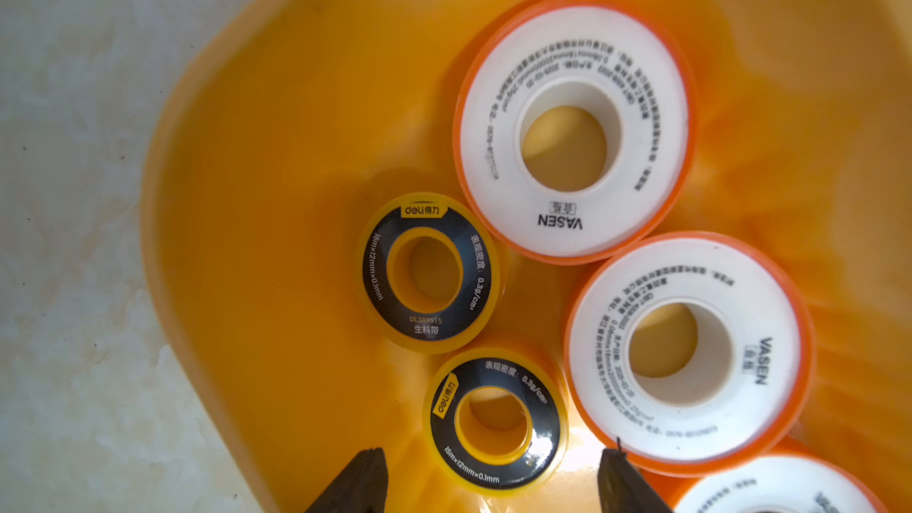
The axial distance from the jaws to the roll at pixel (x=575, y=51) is 5 cm.
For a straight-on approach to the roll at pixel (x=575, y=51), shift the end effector 3 cm to the right and 10 cm up.
